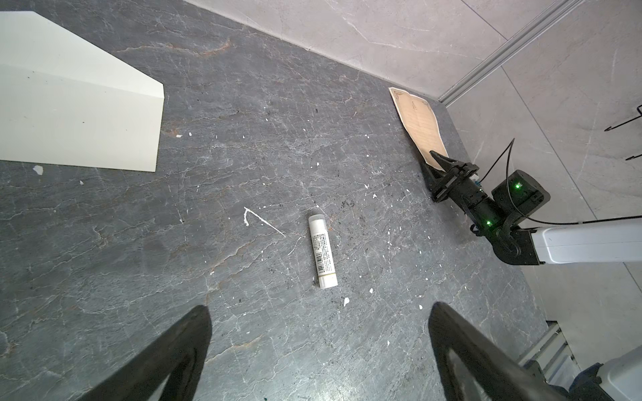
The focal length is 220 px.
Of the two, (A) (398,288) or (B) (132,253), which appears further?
(A) (398,288)

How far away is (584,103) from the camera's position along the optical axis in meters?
0.583

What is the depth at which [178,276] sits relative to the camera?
245mm

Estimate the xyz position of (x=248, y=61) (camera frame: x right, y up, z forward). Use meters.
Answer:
(-0.135, 0.226, 0.421)

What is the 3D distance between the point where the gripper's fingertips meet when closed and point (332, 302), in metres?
0.248

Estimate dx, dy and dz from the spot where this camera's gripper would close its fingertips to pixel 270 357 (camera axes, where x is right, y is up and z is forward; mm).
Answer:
(-57, -130, 164)

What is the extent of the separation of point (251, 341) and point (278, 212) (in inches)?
6.00

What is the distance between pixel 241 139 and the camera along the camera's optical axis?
0.350 meters

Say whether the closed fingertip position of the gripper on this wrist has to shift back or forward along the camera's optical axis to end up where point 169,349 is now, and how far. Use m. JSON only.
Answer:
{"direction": "back", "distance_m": 0.026}

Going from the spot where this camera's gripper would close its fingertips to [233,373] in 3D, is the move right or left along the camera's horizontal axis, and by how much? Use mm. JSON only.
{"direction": "left", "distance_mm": 91}

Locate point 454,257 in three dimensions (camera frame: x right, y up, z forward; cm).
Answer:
(30.2, -14.3, 50.4)

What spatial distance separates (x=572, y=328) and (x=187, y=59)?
41.75 inches

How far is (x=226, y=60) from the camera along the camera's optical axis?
396 mm

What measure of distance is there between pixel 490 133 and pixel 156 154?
0.928 meters

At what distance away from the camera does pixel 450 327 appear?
0.253ft

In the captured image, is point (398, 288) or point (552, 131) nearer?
point (398, 288)

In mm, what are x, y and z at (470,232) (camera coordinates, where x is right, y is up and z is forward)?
(388, -104, 577)

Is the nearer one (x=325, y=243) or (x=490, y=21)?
(x=325, y=243)

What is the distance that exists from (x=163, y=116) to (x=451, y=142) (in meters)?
0.776

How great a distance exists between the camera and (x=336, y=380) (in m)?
0.283

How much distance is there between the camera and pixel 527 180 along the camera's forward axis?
1.370ft

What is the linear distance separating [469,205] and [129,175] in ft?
1.937

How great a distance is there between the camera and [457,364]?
0.248 ft

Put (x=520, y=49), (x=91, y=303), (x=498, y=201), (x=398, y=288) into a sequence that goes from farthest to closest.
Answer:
1. (x=520, y=49)
2. (x=498, y=201)
3. (x=398, y=288)
4. (x=91, y=303)

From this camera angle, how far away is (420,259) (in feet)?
1.465

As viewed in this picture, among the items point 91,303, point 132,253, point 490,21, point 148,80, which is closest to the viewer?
point 91,303

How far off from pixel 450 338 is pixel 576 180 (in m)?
0.823
